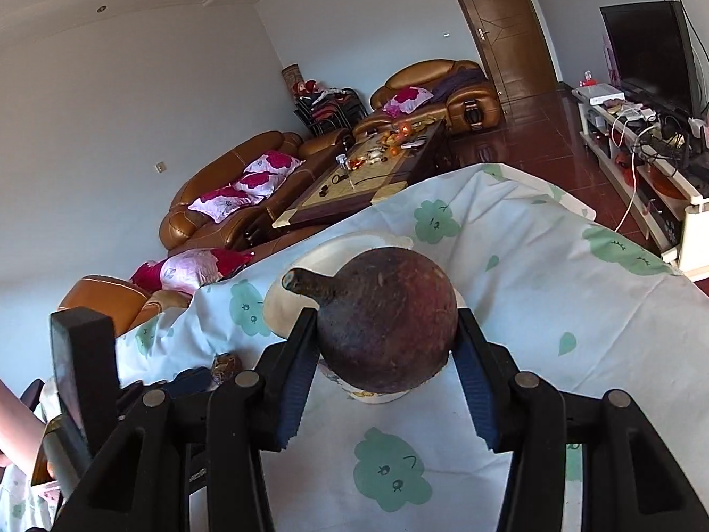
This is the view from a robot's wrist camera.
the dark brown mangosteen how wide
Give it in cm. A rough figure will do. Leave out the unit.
5
